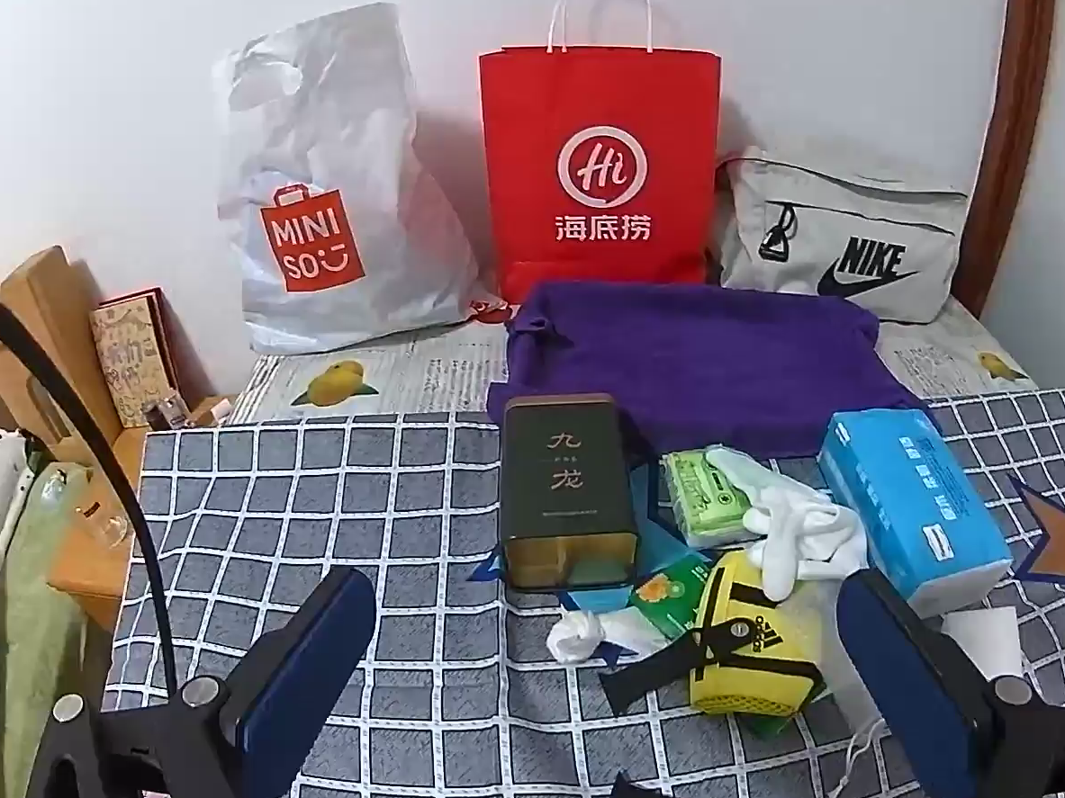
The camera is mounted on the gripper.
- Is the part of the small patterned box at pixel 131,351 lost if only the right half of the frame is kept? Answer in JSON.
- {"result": "yes"}
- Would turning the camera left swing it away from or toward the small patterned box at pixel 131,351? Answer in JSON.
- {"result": "toward"}
